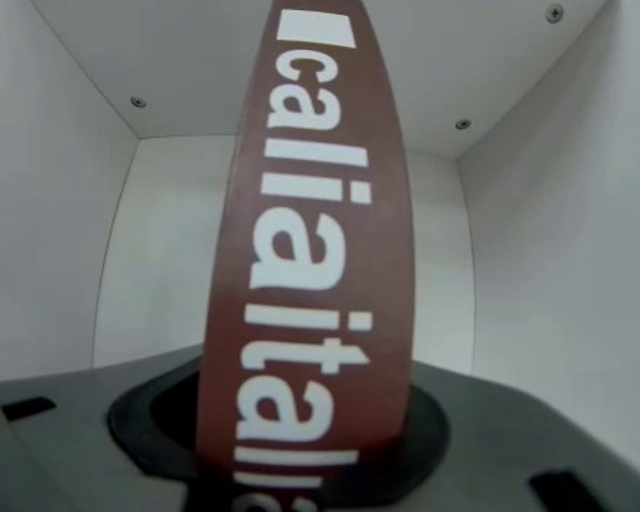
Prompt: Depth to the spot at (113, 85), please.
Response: Roughly 10.9 cm from the viewpoint.

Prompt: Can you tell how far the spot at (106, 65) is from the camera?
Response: About 8.7 cm.

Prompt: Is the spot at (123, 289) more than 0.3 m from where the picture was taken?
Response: No.

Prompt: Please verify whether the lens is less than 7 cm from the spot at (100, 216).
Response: No.

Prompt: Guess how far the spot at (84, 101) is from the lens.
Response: It's roughly 9.5 cm from the lens.

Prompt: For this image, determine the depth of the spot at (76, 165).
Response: It's roughly 10.8 cm from the lens.

